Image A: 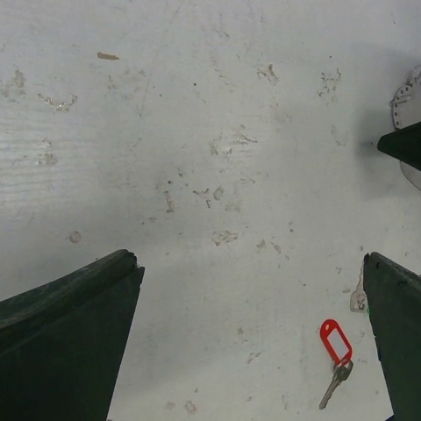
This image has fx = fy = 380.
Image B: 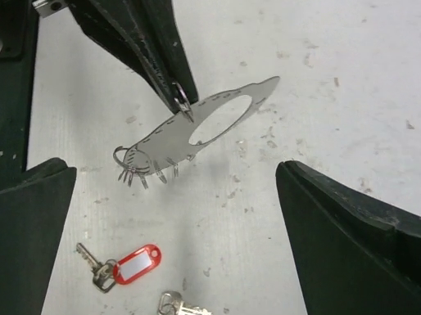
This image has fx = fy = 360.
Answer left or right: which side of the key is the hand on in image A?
left
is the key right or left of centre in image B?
left
